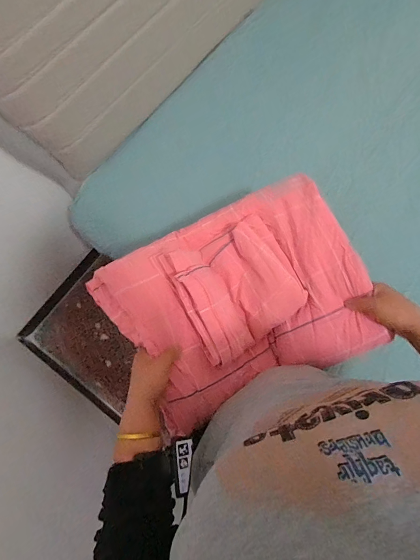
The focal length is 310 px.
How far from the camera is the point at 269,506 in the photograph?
0.209 m

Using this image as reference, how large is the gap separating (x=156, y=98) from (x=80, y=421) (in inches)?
41.16

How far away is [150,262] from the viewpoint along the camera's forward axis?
0.550m

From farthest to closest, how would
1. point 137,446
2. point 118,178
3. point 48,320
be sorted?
point 48,320 → point 118,178 → point 137,446

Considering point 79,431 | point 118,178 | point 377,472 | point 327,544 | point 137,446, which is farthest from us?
point 79,431

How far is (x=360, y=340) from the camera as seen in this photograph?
0.502 meters

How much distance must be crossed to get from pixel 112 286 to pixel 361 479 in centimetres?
42.2

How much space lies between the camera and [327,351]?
1.703ft

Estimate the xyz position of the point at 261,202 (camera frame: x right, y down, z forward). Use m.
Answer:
(0.102, -0.153, 0.618)

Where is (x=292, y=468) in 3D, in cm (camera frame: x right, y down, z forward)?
(5.9, 13.5, 22.5)

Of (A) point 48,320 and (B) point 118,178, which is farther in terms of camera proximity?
(A) point 48,320

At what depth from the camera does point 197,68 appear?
2.991 feet

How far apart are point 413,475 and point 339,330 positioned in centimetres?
32.1

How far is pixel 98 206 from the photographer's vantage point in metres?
0.901

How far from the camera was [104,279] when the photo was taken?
52.7cm

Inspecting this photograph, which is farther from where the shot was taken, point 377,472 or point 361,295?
point 361,295

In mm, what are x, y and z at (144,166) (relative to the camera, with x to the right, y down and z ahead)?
(-192, -333, 917)

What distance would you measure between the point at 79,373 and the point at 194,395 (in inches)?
35.98

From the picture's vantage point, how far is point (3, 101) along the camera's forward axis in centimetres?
64.5

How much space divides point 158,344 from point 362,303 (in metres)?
0.332

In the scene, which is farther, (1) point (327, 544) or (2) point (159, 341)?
(2) point (159, 341)

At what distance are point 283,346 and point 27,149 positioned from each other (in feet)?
2.186

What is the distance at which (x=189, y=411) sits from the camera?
0.504 m
